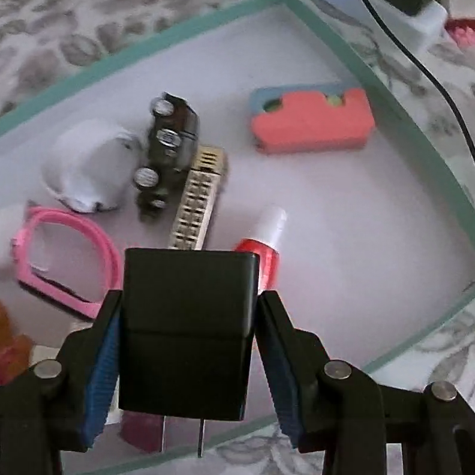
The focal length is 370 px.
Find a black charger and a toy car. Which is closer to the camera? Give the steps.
Black charger: pixel (186, 333), depth ≈ 10.2 cm
Toy car: pixel (170, 140), depth ≈ 19.5 cm
Compare the depths: 10.2 < 19.5
Closer: black charger
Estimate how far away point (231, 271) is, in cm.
10.5
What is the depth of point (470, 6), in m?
0.225
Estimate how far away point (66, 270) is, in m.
0.210
